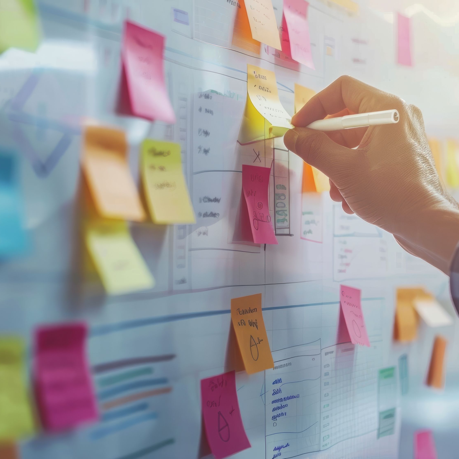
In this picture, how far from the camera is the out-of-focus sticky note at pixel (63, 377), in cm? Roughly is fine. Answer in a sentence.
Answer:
The range from the camera to the out-of-focus sticky note at pixel (63, 377) is 42 centimeters.
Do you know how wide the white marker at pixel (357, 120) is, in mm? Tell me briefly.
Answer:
The white marker at pixel (357, 120) is roughly 11 millimeters across.
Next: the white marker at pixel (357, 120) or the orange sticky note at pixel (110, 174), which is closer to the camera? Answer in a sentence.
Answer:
Comparing how far the white marker at pixel (357, 120) and the orange sticky note at pixel (110, 174) are from the camera, the nearer is the orange sticky note.
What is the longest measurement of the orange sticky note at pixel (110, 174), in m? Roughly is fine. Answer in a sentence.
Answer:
The actual length of the orange sticky note at pixel (110, 174) is close to 0.08 meters.
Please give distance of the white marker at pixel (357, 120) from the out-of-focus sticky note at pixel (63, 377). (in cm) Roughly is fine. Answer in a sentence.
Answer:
The distance from the white marker at pixel (357, 120) to the out-of-focus sticky note at pixel (63, 377) is 33 centimeters.
